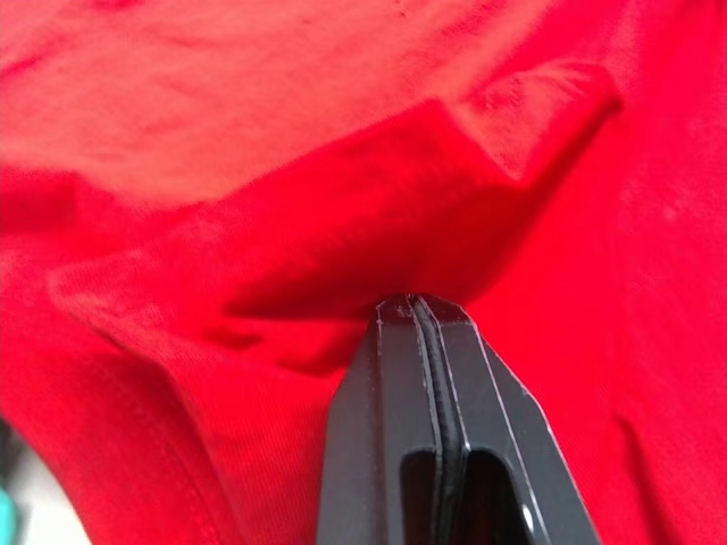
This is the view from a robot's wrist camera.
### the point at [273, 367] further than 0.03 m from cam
yes

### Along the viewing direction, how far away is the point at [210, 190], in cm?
It's about 10.7 cm away.

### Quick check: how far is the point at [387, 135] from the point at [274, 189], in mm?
23 mm

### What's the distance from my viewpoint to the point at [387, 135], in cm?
Somewhere near 8.1 cm.

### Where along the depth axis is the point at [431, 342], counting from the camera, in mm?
Roughly 71 mm from the viewpoint.

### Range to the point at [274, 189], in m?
0.084 m.

